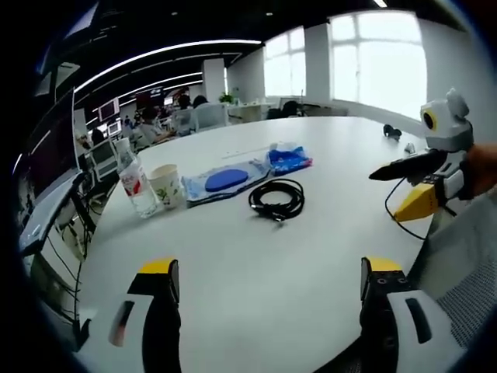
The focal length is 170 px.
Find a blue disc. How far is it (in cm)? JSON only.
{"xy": [226, 181], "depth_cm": 38.4}
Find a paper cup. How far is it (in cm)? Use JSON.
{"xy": [167, 186], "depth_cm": 29.1}
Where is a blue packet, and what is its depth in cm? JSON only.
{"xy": [289, 158], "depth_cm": 46.6}
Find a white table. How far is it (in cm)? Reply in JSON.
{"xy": [256, 256], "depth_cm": 22.4}
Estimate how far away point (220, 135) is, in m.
0.847
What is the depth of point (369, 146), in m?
0.643
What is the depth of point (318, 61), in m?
2.268
